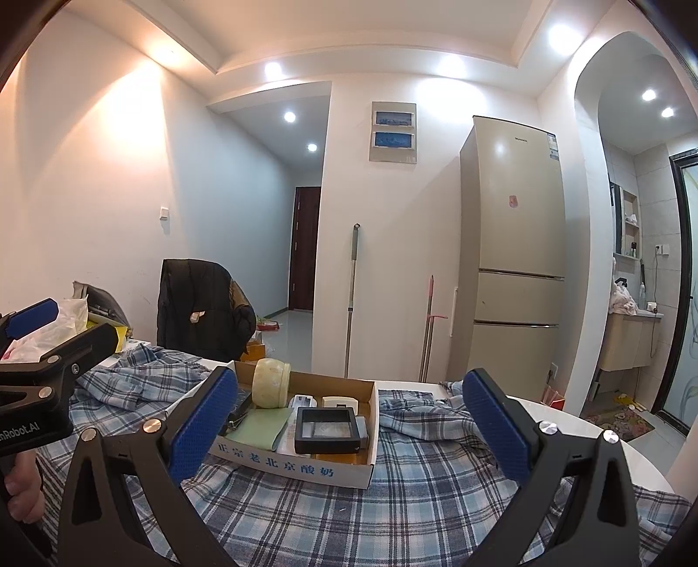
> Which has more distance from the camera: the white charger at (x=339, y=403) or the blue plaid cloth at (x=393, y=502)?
the white charger
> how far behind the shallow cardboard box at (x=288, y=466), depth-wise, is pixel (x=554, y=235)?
83.1 centimetres
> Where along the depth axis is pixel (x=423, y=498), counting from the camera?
20.0 centimetres
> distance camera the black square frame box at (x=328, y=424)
30.2 centimetres
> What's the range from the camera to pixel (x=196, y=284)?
141.3 centimetres
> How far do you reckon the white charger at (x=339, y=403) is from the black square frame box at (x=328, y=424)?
3.5 centimetres
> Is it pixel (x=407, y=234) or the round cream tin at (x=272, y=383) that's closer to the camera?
the round cream tin at (x=272, y=383)
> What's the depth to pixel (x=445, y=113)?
153.3 centimetres
